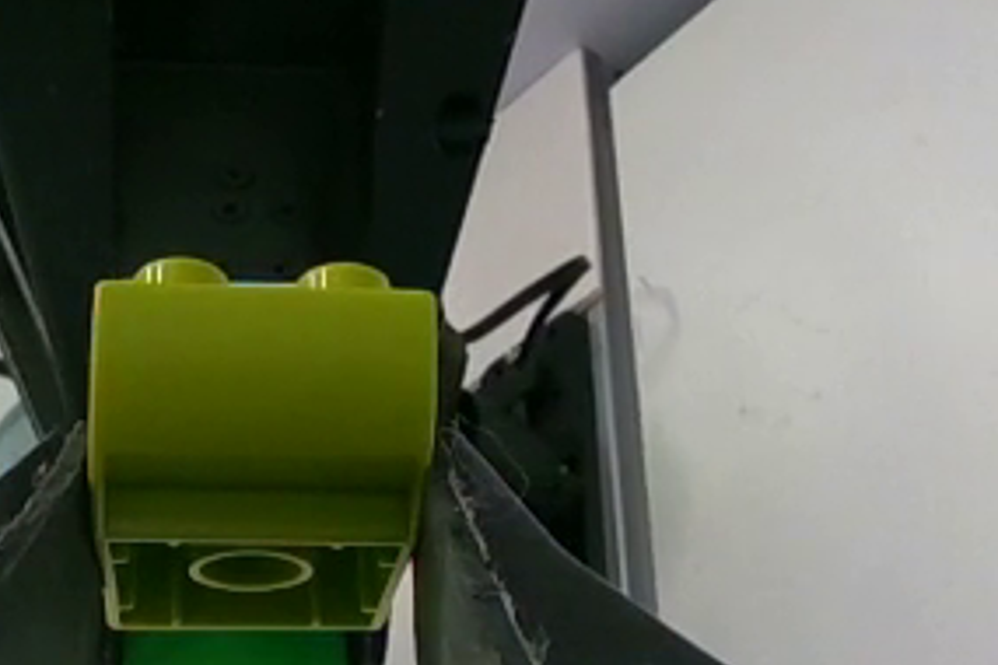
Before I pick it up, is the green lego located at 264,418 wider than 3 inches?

Nope

